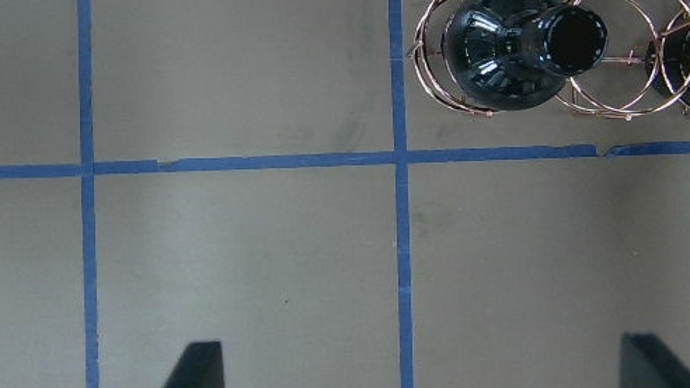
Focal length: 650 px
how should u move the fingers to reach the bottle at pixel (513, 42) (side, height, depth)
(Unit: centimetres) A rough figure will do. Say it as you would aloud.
right by six centimetres / up by seven centimetres / forward by sixteen centimetres
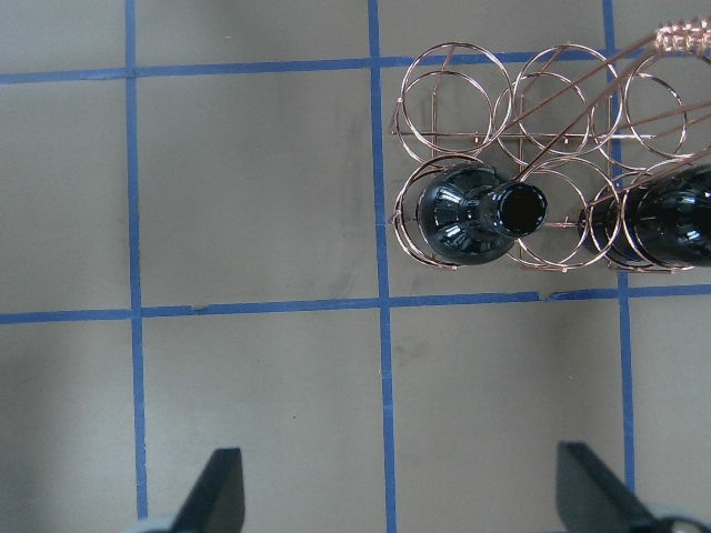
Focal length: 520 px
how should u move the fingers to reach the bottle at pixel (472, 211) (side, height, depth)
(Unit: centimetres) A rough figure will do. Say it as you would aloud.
right by six centimetres / up by seven centimetres / forward by sixteen centimetres
